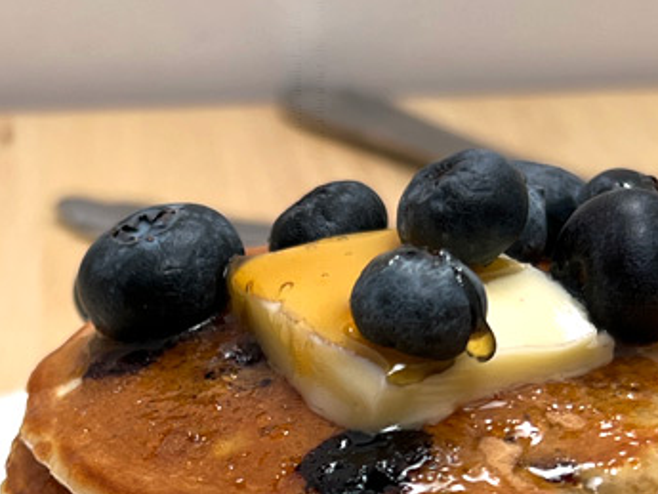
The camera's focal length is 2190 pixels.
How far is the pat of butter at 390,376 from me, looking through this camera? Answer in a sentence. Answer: Measured from the camera, the pat of butter at 390,376 is 22.6 cm away.
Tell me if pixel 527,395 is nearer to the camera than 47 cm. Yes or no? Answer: yes
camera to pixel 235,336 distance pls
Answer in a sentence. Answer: Relative to the camera, pixel 235,336 sits at a depth of 25.3 cm.
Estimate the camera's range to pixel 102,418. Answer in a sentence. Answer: The distance from the camera to pixel 102,418 is 24.7 cm.
